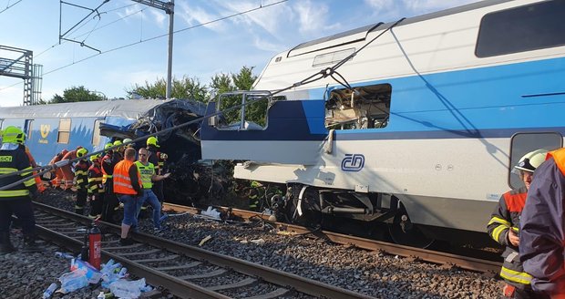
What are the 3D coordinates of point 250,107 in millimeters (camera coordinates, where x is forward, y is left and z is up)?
(14070, 1067, 1397)

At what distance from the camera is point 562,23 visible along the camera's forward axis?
15.9 feet

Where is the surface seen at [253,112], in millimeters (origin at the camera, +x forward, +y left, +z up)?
(14273, 960, 1234)

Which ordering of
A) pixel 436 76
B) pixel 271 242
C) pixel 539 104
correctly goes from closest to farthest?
pixel 539 104 < pixel 436 76 < pixel 271 242

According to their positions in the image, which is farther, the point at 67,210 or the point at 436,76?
the point at 67,210

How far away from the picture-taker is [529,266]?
2070 millimetres

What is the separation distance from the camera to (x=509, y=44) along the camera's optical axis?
524cm

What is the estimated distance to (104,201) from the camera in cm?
902

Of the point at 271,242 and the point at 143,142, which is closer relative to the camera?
the point at 271,242

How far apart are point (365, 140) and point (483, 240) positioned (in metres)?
2.09

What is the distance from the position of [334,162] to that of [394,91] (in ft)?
4.71

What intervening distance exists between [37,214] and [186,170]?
3876mm

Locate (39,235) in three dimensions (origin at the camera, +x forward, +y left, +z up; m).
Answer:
(7.64, 4.35, -1.54)

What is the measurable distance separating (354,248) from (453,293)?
6.98 feet

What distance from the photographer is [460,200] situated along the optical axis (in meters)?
5.40

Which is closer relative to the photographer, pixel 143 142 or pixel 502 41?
pixel 502 41

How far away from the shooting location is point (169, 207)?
426 inches

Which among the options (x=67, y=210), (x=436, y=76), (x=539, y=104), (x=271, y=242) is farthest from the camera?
(x=67, y=210)

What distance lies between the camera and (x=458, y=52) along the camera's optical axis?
222 inches

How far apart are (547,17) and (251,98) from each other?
5.14 meters

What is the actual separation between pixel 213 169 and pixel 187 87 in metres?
13.8

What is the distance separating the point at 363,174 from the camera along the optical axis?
6383 mm

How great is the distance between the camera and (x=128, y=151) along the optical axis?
734 cm
